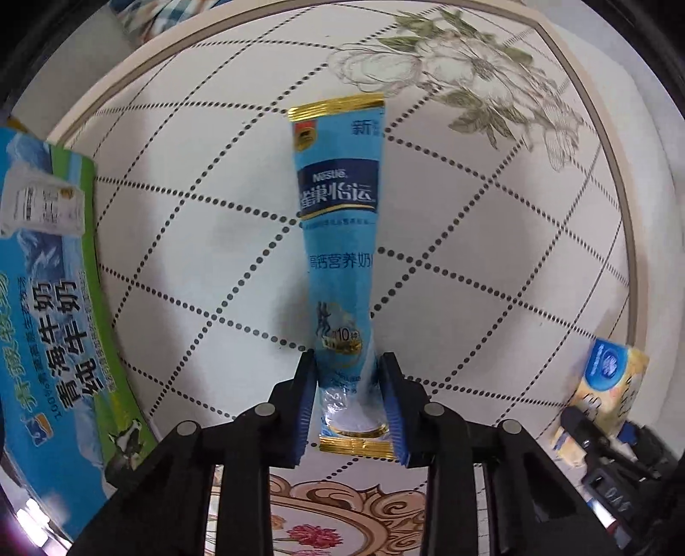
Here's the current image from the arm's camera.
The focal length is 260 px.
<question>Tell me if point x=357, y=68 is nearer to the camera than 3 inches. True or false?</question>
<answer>False.</answer>
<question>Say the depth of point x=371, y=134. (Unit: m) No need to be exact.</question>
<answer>0.09 metres.</answer>
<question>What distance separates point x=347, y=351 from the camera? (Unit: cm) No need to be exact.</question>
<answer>10 centimetres.</answer>
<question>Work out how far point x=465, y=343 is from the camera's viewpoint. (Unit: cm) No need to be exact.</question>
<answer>12 centimetres.</answer>
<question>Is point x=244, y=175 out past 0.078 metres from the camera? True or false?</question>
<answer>True.</answer>
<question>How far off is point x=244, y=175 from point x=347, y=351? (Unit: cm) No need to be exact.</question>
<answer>9 centimetres.</answer>
